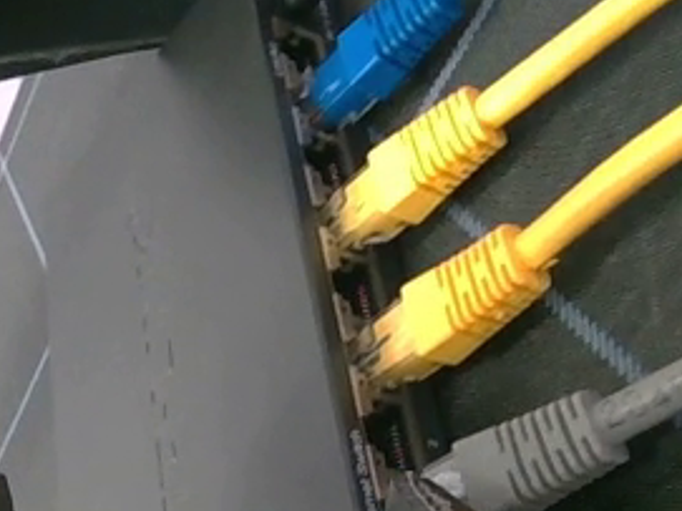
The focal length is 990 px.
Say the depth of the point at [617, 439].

Estimated at 14.3 centimetres.

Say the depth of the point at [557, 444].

Estimated at 14.5 centimetres.

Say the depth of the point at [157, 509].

Estimated at 19.4 centimetres.

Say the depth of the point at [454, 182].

Estimated at 17.9 centimetres.

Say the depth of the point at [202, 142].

Estimated at 21.3 centimetres.

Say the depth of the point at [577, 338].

Estimated at 15.8 centimetres.

